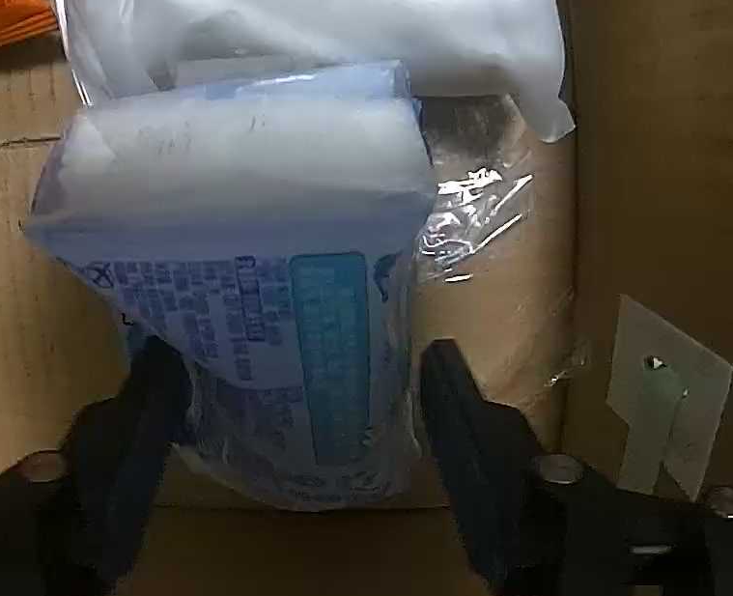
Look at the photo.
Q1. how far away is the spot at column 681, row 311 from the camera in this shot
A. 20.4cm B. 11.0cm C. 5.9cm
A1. B. 11.0cm

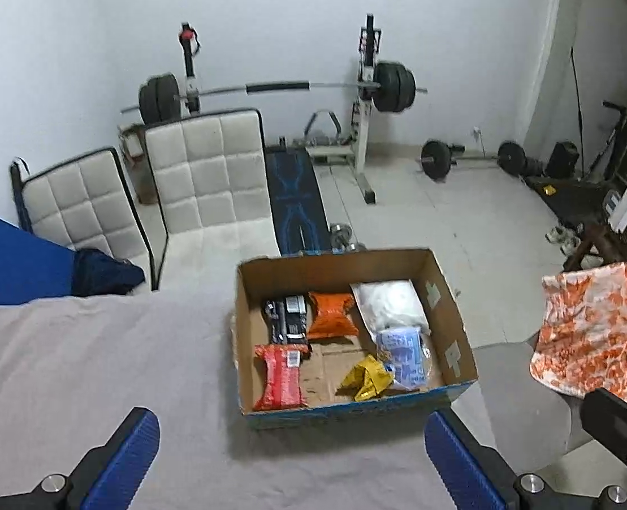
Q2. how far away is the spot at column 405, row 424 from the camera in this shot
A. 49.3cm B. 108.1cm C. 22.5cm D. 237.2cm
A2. A. 49.3cm

